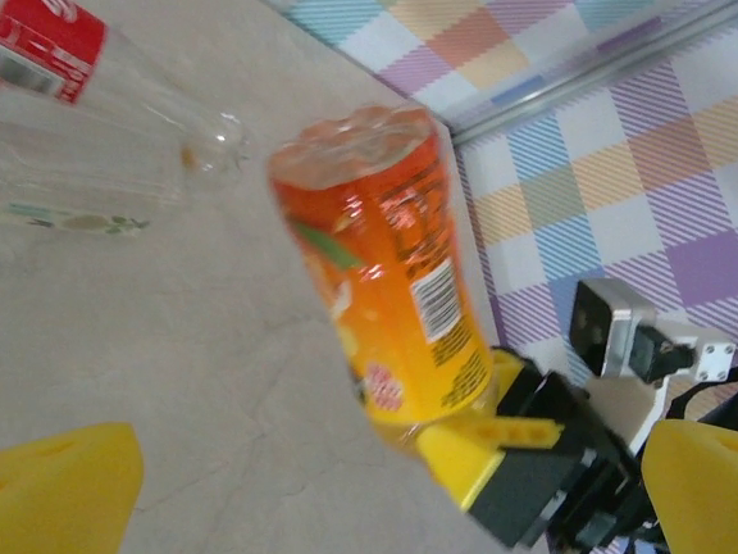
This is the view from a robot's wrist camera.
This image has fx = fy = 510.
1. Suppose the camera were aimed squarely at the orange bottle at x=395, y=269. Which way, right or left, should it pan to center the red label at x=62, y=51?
left
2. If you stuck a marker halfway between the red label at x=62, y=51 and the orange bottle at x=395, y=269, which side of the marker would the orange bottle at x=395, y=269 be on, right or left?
right
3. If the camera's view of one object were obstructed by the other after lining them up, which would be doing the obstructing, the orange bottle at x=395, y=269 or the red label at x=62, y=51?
the orange bottle
